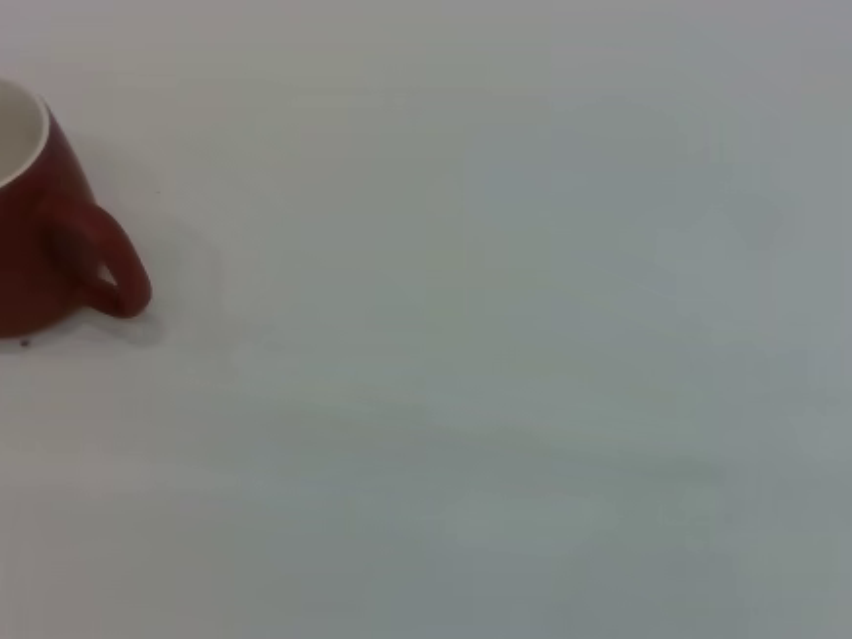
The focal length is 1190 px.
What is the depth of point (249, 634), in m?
0.488
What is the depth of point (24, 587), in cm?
49.2
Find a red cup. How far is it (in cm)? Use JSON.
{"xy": [24, 243], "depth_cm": 49.9}
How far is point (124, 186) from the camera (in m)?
0.605
